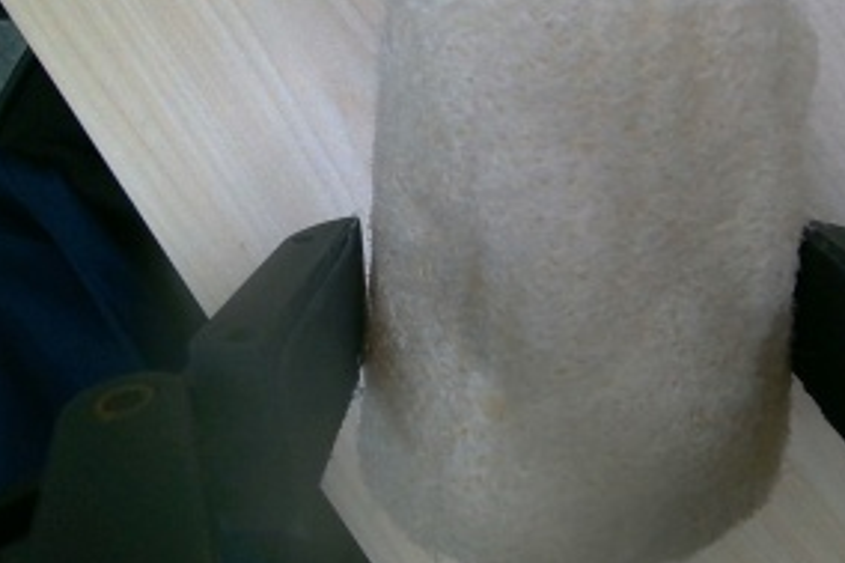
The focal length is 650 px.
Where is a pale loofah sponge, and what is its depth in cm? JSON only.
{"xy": [599, 70], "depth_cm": 6.9}
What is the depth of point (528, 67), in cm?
6.9
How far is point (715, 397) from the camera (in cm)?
7.9
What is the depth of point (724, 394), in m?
0.079
